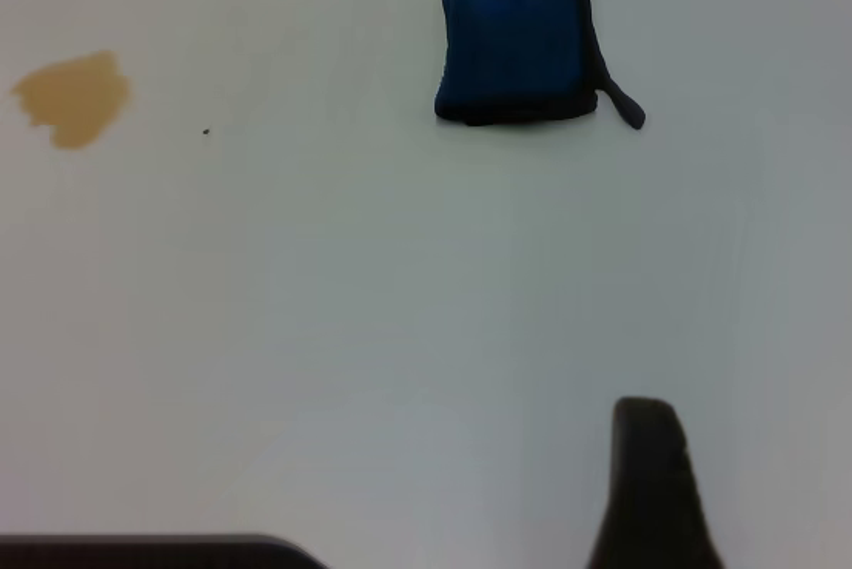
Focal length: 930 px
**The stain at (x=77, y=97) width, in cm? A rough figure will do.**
I'd say 6 centimetres.

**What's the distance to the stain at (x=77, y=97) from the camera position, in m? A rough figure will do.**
Somewhere near 0.60 metres.

